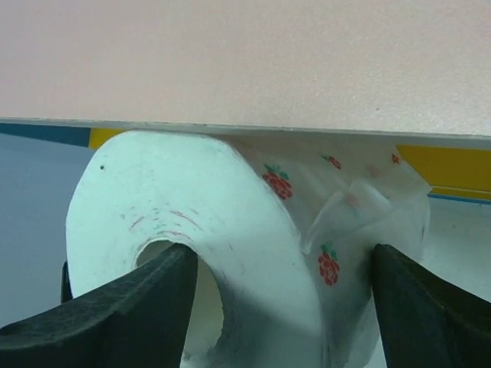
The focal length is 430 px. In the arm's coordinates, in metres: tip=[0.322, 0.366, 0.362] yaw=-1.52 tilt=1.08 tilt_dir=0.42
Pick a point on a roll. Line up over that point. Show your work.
Roll: pixel (281, 205)
Spot straight below the gripper: (481, 238)
Error right in the image: about 0.024 m, after correcting for the viewing angle (in raw pixels, the point is left of the landing spot)
Error up in the image: about 0.012 m
Image right, in the arm's axes = (cos(yaw), sin(yaw)) = (cos(-1.52), sin(-1.52)) = (0.051, -0.999)
Image up, in the arm's axes = (-sin(yaw), cos(yaw)) = (0.999, 0.051)
Move = error right * image right + error up * image up = 0.024 * (0.051, -0.999) + 0.012 * (0.999, 0.051) = (0.013, -0.023) m
New position = tip + move = (0.322, 0.366) + (0.013, -0.023) = (0.335, 0.343) m
Length of the move = sqrt(0.013^2 + (-0.023)^2) = 0.026 m
Lined up before the move (within 0.02 m)? 0.026 >= 0.02, so no
